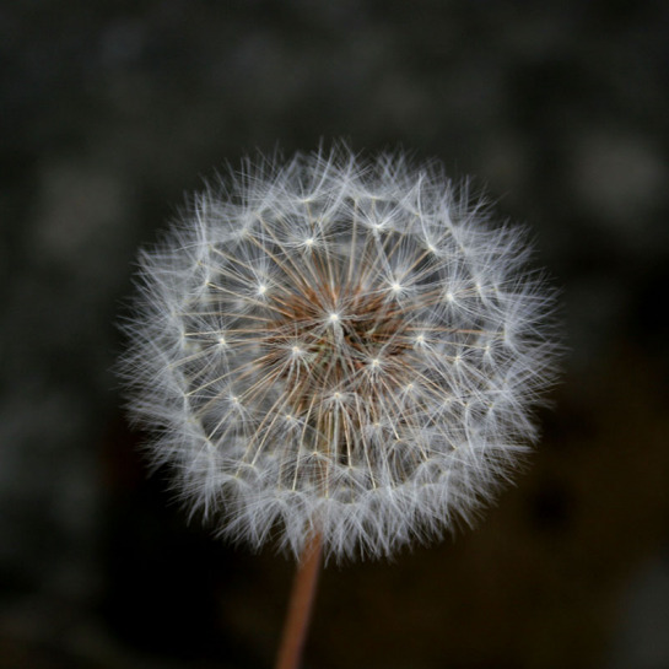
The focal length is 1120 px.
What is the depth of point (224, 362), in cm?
11.4
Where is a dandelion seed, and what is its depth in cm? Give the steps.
Position in the image: (338, 352)
Opposite edges: (128, 356), (551, 352)
Apparent span = √((551 - 128)² + (356 - 352)²) = 423 px
Actual span ≈ 4.3 cm
Distance from the camera = focal length × actual span / apparent span = 1120 × 4.3 / 423 = 11.4 cm
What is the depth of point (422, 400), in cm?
11.2
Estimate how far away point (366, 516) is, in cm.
11.1
